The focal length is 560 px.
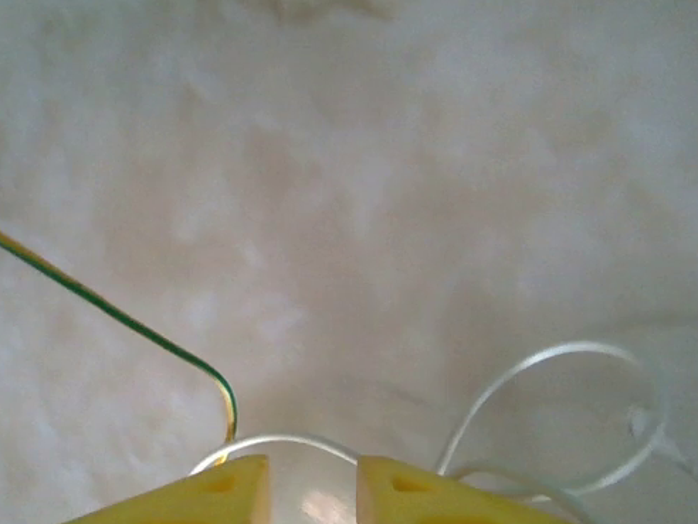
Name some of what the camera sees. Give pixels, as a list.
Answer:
- white cable [552, 352]
- yellow-green cable [70, 284]

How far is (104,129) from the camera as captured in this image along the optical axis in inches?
7.55

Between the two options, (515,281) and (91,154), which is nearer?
(515,281)

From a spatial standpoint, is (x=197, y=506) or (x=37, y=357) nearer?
(x=197, y=506)

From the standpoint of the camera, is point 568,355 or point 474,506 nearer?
point 474,506

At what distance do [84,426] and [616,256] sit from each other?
156mm

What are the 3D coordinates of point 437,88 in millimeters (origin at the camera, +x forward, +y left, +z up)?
(125, -19, 38)

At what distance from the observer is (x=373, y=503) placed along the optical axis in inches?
3.12

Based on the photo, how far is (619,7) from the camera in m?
0.11

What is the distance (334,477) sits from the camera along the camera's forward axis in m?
0.12

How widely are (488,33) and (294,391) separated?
90mm

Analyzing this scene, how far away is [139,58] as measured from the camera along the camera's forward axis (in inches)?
7.42

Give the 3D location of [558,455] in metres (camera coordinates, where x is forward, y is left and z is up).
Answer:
(0.099, -0.037, -0.034)

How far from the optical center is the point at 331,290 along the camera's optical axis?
5.11 inches

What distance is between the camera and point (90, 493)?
0.16 m

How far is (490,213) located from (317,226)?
0.138 feet

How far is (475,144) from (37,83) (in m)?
0.20

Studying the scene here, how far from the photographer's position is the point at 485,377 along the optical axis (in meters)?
0.11
